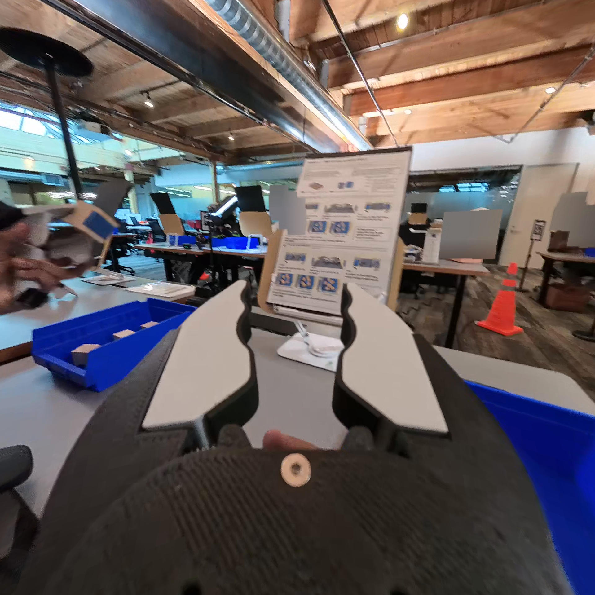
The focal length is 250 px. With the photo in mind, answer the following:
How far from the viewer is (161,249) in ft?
9.276

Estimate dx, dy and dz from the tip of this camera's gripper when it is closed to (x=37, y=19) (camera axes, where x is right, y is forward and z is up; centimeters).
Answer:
(-319.3, 292.2, 340.8)

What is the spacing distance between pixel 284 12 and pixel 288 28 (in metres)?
0.154

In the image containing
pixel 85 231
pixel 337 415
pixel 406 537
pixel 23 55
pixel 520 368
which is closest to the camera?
pixel 406 537

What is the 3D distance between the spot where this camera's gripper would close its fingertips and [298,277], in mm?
472

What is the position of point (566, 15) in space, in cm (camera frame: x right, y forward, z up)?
(294.8, 273.4, 309.4)

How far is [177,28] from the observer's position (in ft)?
7.282

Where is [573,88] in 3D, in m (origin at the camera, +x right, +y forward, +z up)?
(4.495, 4.062, 3.396)

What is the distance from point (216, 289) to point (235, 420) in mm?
3065

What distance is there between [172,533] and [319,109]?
478.8 cm

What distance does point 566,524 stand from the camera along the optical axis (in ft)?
1.011

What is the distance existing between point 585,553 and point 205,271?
357.8 cm

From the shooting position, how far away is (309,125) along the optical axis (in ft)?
14.680

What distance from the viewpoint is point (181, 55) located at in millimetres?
2279

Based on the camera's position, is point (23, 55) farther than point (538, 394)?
Yes

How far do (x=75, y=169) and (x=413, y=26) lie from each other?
13.903 feet

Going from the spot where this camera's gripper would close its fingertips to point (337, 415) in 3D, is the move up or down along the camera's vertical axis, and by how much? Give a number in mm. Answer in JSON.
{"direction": "down", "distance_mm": 44}

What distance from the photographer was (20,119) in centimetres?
464.2

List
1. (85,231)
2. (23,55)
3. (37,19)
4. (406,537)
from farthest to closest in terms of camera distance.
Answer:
(37,19) > (23,55) > (85,231) > (406,537)

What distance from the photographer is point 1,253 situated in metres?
0.331

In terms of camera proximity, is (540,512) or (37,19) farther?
(37,19)

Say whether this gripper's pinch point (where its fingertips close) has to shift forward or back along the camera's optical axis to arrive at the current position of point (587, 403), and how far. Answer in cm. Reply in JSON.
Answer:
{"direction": "forward", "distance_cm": 37.8}

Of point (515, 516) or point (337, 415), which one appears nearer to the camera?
point (515, 516)

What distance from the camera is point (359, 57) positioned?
374.6cm

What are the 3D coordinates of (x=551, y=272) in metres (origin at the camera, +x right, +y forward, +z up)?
(3.547, 3.491, 0.349)

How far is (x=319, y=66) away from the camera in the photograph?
3953 millimetres

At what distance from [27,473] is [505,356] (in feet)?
9.050
